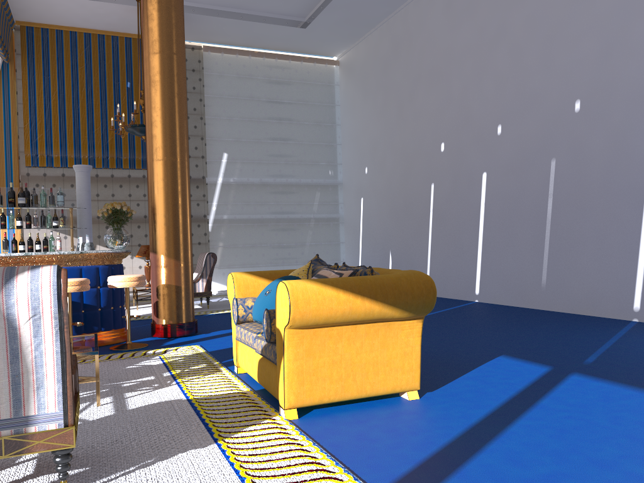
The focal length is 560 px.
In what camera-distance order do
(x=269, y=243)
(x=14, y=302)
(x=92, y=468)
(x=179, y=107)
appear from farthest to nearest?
(x=269, y=243) → (x=179, y=107) → (x=92, y=468) → (x=14, y=302)

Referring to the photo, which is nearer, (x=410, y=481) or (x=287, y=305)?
(x=410, y=481)

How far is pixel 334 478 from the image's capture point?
2437mm

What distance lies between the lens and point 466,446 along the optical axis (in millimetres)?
2799

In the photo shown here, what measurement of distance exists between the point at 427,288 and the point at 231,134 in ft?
34.5

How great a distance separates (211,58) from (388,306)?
11.2 meters

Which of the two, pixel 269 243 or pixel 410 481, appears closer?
pixel 410 481

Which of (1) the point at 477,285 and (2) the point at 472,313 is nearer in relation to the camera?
(2) the point at 472,313

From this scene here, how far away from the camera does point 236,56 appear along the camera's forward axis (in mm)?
13208

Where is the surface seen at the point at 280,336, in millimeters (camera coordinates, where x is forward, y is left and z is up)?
(3316, 316, -531)

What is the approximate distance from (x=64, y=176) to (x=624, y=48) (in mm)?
10605

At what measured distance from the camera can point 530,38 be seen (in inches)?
319

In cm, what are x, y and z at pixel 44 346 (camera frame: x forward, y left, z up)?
(221, 115, -39)

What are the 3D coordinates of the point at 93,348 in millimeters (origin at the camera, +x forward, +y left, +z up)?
(3768, 1625, -684)

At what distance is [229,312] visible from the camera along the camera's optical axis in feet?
29.7

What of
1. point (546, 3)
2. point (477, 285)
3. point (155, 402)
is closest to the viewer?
point (155, 402)

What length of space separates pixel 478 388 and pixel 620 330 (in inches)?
120

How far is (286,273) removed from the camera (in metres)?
4.81

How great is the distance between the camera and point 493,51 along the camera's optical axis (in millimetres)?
8860

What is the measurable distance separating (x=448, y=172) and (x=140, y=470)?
27.5 ft

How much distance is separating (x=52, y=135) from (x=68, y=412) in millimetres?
10929

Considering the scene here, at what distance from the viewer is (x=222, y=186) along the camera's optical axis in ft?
42.8

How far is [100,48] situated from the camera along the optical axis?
1203 centimetres
